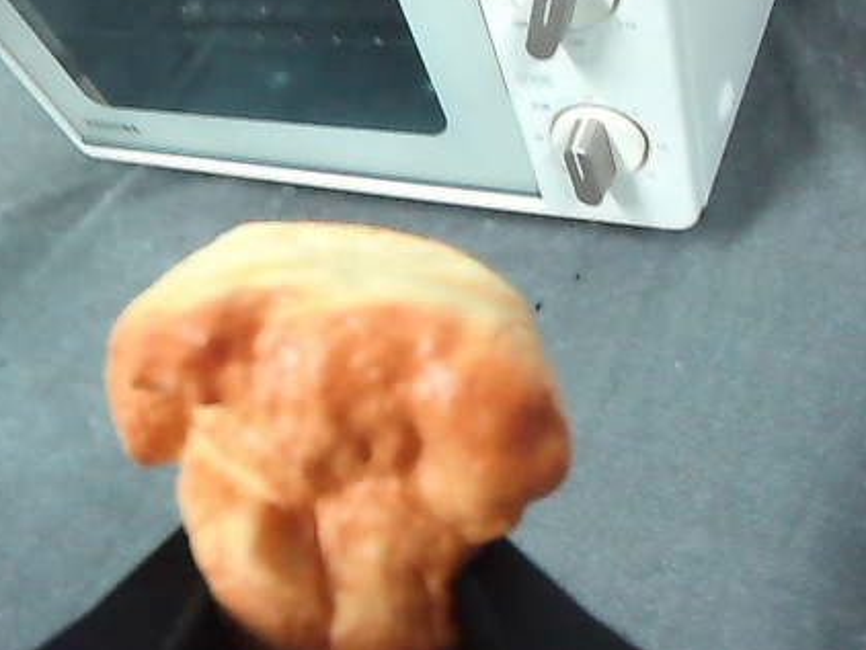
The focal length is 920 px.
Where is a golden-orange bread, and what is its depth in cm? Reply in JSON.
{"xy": [345, 431], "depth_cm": 8.3}
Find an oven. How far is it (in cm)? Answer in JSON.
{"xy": [479, 21], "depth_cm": 32.9}
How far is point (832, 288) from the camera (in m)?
0.366
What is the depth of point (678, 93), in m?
0.317
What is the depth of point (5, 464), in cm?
47.9
